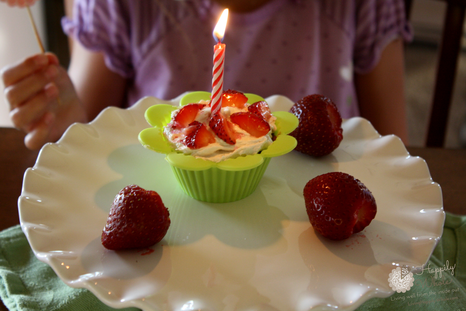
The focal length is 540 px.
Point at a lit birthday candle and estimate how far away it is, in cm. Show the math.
Position in the image: (218, 63)
Endpoints: (213, 113), (225, 9)
Span in the image = √((225 - 213)² + (113 - 9)²) = 105 px
Real span ≈ 6.3 cm
Distance = focal length × real span / span in the image = 540 × 6.3 / 105 = 32.4 cm
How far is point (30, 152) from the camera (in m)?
0.415
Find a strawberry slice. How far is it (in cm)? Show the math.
Position in the image: (251, 123)
Endpoints: (231, 114), (269, 130)
Span in the image = √((269 - 231)² + (130 - 114)²) = 41 px
Real span ≈ 2.6 cm
Distance = focal length × real span / span in the image = 540 × 2.6 / 41 = 34.2 cm
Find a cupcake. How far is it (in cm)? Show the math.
Position in the image: (219, 143)
Endpoints: (140, 140), (295, 143)
Span in the image = √((295 - 140)² + (143 - 140)²) = 155 px
Real span ≈ 9.6 cm
Distance = focal length × real span / span in the image = 540 × 9.6 / 155 = 33.4 cm
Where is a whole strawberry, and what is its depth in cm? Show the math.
Position in the image: (338, 205)
Endpoints: (304, 189), (371, 220)
Span in the image = √((371 - 304)² + (220 - 189)²) = 74 px
Real span ≈ 4.1 cm
Distance = focal length × real span / span in the image = 540 × 4.1 / 74 = 29.9 cm
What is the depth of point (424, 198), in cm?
33.6
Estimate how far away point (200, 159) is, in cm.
32.0
